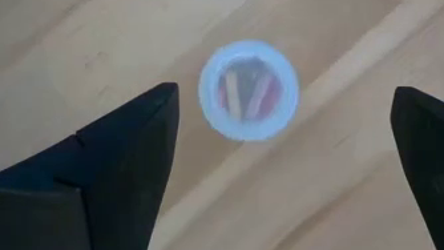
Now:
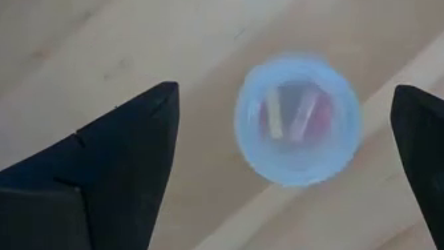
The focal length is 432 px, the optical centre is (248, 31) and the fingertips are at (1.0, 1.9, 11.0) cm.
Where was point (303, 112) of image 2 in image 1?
[258, 93]
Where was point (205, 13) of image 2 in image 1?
[174, 9]
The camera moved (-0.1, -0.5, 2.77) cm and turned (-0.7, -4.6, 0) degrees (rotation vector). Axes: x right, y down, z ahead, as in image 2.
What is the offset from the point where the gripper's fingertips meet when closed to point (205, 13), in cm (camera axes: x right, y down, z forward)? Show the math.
Same point in image 1: (174, 9)
Lens distortion: small
Corrected for the turn = (174, 9) rotated by (0.7, 4.6, 0) degrees = (209, 4)
Shift in y = 4 - 13 = -9 px, too small to triangulate
Depth: about 17.0 cm
Right of the camera = (x - centre x) * depth / focal length = (205 - 248) * 17.0 / 432 = -1.7 cm
Down from the camera = (y - centre y) * depth / focal length = (13 - 31) * 17.0 / 432 = -0.7 cm
From the fingertips = (right, down, depth) - fingertips = (-1.7, -0.7, 17.0) - (1.0, 1.9, 11.0) = (-2.7, -2.6, 6.0) cm
Between the fingers? no
